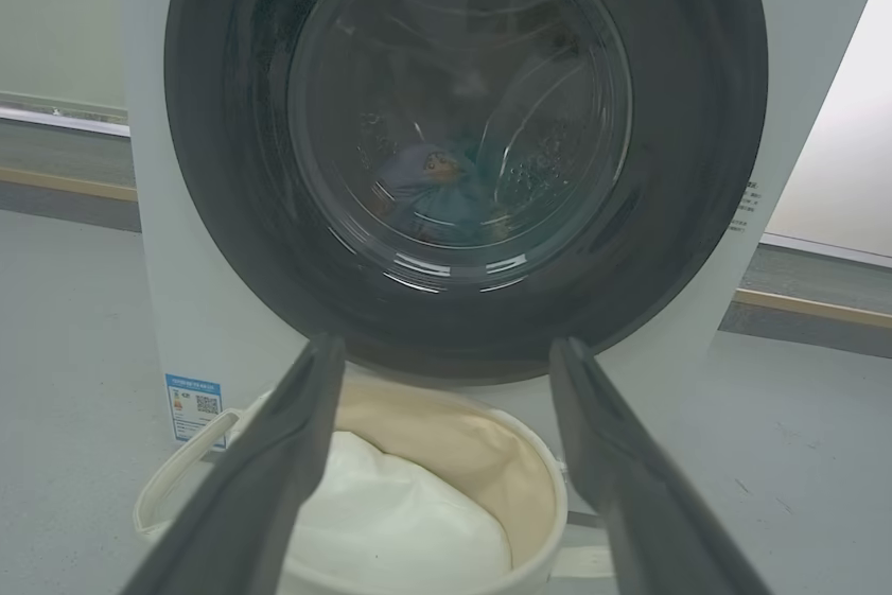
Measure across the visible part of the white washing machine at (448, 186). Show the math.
Real size ≈ 59.5 cm
Opposite edges: (138, 186), (783, 186)
Size in the image = 783 - 138 = 645 px
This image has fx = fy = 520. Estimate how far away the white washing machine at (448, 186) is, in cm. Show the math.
Distance from the camera = focal length × real size / size in the image = 520 × 59.5 / 645 = 48.0 cm
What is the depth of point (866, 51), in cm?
119.5
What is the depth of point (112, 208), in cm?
127.6
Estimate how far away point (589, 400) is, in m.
0.084
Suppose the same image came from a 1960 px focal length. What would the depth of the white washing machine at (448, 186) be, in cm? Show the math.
Distance from the camera = focal length × real size / size in the image = 1960 × 59.5 / 645 = 180.8 cm
